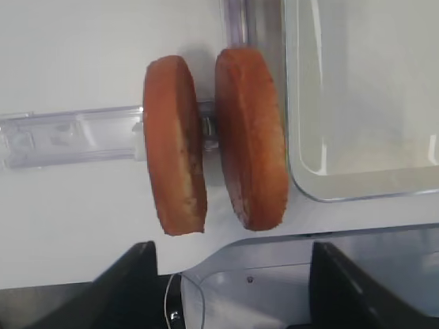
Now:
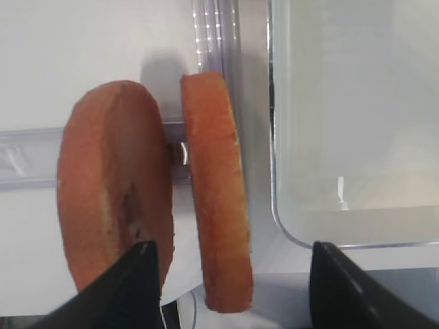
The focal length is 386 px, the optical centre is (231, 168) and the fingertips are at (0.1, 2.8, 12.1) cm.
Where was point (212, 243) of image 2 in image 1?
[259, 154]
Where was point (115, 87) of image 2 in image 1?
[174, 57]
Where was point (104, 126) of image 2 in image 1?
[175, 78]
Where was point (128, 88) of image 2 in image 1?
[181, 61]
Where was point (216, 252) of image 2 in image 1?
[262, 161]
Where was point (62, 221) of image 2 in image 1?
[147, 144]
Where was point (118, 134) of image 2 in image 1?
[181, 87]
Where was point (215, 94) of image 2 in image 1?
[253, 55]
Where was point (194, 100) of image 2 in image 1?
[239, 59]
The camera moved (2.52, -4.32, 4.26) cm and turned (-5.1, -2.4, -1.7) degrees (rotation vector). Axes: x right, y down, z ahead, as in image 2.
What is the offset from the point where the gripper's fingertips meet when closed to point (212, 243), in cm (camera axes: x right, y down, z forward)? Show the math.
In image 1: (259, 154)
Lens distortion: small
With the camera's turn undone = (259, 154) rotated by (5.1, 2.4, 1.7) degrees = (277, 120)
Disparity in y = 120 - 243 = -123 px
Pixels from centre = 120 - 168 = -48 px
Depth = (focal length × move down - pixels from centre × move ahead) / disparity = (386 × (-4.32) - (-48) × 4.26) / (-123) = (-1667.52 - (-204.48)) / (-123) = -1463.04 / (-123) = 11.9 cm
Right of the camera = (x - centre x) × depth / focal length = (212 - 231) × 11.9 / 386 = -0.6 cm
Down from the camera = (y - centre y) × depth / focal length = (243 - 168) × 11.9 / 386 = 2.3 cm
Offset = (right, down, depth) - fingertips = (-0.6, 2.3, 11.9) - (0.1, 2.8, 12.1) = (-0.7, -0.5, -0.2) cm
Between the fingers? yes
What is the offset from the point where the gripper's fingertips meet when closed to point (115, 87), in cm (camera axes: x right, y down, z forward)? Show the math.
In image 1: (174, 57)
Lens distortion: small
With the camera's turn undone = (174, 57) rotated by (5.1, 2.4, 1.7) degrees = (193, 18)
Disparity in x = 193 - 115 = 78 px
Pixels from centre = 193 - 231 = -38 px
Depth = (focal length × move right - pixels from centre × move ahead) / disparity = (386 × 2.52 - (-38) × 4.26) / 78 = (972.72 - (-161.88)) / 78 = 1134.6 / 78 = 14.5 cm
Right of the camera = (x - centre x) × depth / focal length = (115 - 231) × 14.5 / 386 = -4.4 cm
Down from the camera = (y - centre y) × depth / focal length = (87 - 168) × 14.5 / 386 = -3.0 cm
Offset = (right, down, depth) - fingertips = (-4.4, -3.0, 14.5) - (0.1, 2.8, 12.1) = (-4.5, -5.8, 2.4) cm
Between the fingers? no
